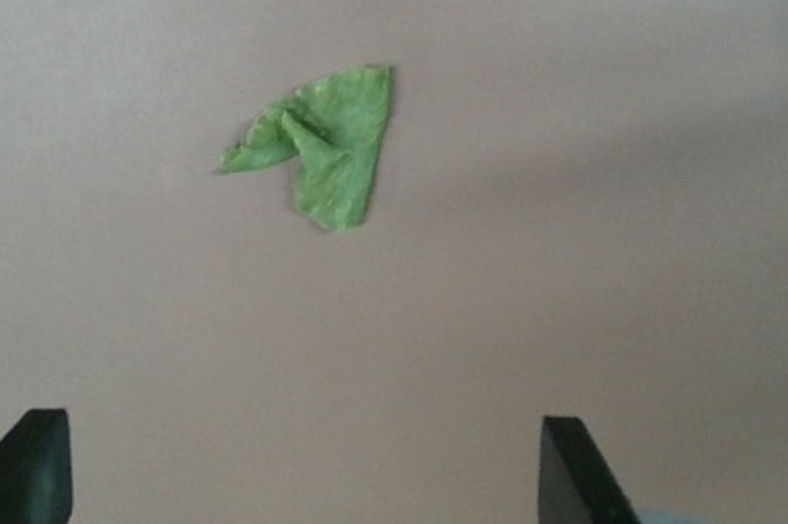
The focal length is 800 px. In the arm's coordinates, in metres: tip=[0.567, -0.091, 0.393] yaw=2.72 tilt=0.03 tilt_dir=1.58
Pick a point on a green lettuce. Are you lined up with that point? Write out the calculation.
Green lettuce: at (326, 142)
Going straight down, the gripper lands at: (337, 182)
Offset right in the picture ≈ -0.006 m
Offset up in the picture ≈ 0.027 m
Picture right, in the arm's axes = (cos(yaw), sin(yaw)) = (cos(2.72), sin(2.72)) = (-0.912, 0.409)
Picture up, in the arm's axes = (-sin(yaw), cos(yaw)) = (-0.409, -0.912)
Move = offset right × picture right + offset up × picture up = -0.006 × (-0.912, 0.409) + 0.027 × (-0.409, -0.912) = (-0.006, -0.027) m
New position = tip + move = (0.567, -0.091) + (-0.006, -0.027) = (0.561, -0.118) m
Length of the move = √((-0.006)² + (-0.027)²) = 0.028 m
Lined up (within 0.02 m)? 0.028 ≥ 0.02, so no
